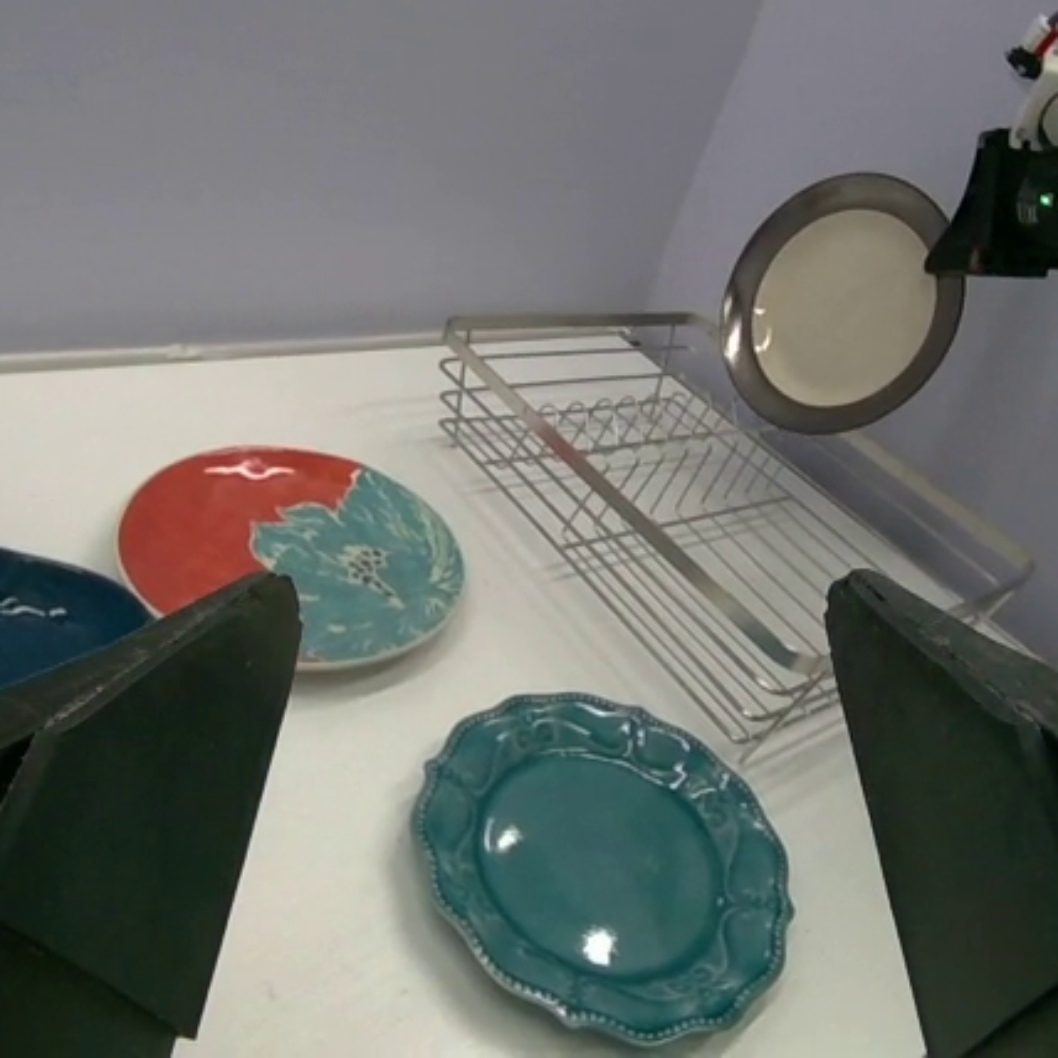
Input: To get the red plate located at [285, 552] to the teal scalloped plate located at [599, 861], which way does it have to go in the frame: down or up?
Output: down
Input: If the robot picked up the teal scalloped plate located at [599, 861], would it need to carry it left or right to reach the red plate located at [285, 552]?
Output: left
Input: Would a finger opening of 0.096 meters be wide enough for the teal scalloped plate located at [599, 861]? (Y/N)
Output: N.
